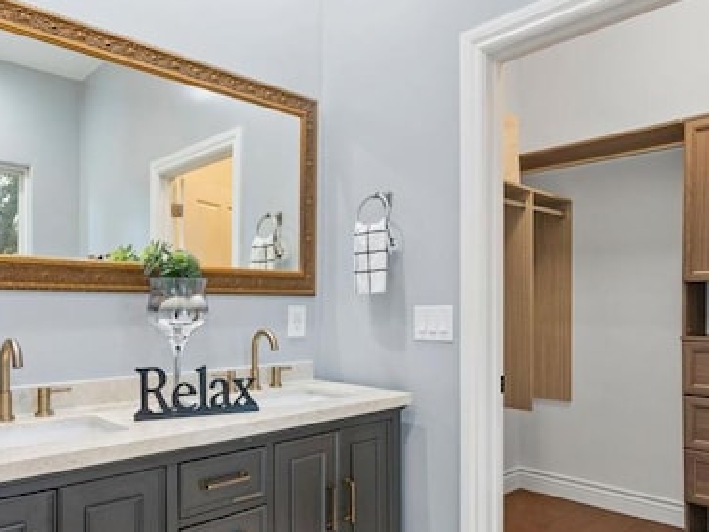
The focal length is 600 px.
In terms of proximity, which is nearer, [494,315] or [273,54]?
[494,315]

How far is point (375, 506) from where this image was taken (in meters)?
2.06

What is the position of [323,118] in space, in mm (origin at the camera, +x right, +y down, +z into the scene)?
(-138, -648, 2710)

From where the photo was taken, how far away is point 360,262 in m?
2.38

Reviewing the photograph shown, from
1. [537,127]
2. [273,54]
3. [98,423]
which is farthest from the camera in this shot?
[537,127]

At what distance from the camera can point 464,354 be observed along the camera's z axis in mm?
2101

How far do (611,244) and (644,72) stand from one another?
94cm

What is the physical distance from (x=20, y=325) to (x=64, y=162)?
1.77 ft

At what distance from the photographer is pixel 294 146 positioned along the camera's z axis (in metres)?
2.60

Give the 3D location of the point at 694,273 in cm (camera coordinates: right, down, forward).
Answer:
(161, 4, 286)

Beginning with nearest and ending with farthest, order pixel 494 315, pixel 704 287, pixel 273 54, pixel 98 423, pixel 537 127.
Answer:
pixel 98 423
pixel 494 315
pixel 273 54
pixel 704 287
pixel 537 127

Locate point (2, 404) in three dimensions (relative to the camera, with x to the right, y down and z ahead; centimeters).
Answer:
(-101, 40, 167)

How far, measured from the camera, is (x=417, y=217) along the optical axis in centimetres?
231

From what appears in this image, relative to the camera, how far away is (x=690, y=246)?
289cm

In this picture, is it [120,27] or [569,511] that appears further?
[569,511]

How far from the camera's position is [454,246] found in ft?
7.17

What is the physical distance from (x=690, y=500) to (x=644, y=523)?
0.53 metres

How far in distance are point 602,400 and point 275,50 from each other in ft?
8.63

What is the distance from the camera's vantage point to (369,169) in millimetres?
2502

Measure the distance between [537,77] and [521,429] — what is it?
7.28 feet

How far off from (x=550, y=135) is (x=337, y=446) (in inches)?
100

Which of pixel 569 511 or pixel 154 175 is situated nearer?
pixel 154 175

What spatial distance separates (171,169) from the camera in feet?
7.17
